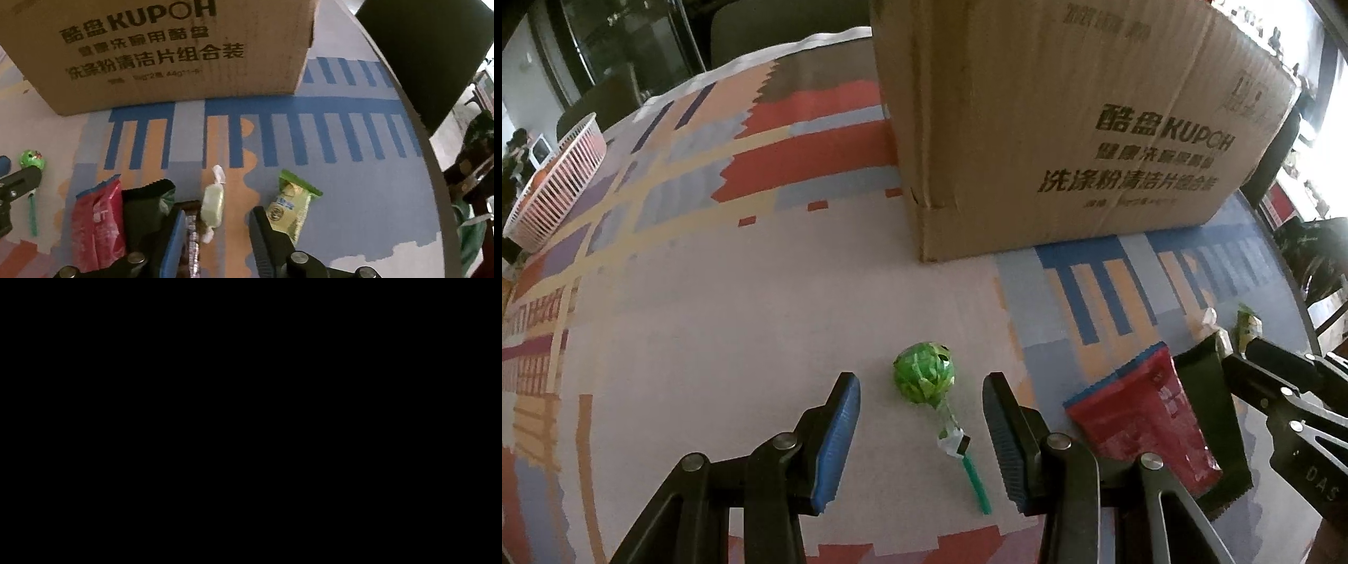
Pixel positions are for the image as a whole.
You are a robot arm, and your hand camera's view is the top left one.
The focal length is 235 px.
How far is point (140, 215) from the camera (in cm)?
12.7
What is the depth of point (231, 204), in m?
0.151
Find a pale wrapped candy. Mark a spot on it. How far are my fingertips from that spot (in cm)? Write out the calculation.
Where the fingertips would meet: at (219, 214), depth ~ 12.9 cm
Pale wrapped candy: at (212, 206), depth ~ 13.4 cm
Forward = object depth - fingertip depth = 13.4 - 12.9 = 0.5 cm
Right of the fingertips ~ -0.4 cm
Down from the fingertips ~ -0.4 cm
Straight-line distance = sqrt(forward**2 + right**2 + down**2) = sqrt(0.5**2 + (-0.4)**2 + (-0.4)**2) = 0.8 cm
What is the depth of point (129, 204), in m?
0.134
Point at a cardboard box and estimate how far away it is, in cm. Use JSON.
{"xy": [175, 32], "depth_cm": 12.8}
